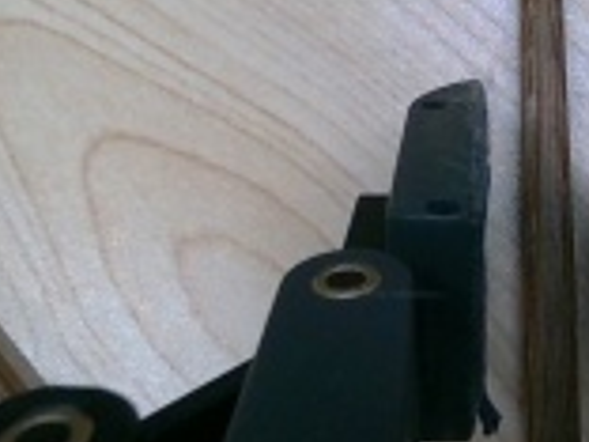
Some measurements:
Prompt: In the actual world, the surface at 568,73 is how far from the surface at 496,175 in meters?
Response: Approximately 0.027 metres.

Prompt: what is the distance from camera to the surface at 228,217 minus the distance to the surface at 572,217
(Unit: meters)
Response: Around 0.025 metres deeper.

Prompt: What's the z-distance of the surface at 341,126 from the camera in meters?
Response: Its depth is about 0.120 metres.

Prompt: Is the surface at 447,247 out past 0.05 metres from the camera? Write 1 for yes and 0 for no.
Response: 1

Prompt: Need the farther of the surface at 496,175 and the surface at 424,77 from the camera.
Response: It would be the surface at 424,77.

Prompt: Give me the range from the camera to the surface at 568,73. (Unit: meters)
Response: Roughly 0.114 metres from the viewpoint.

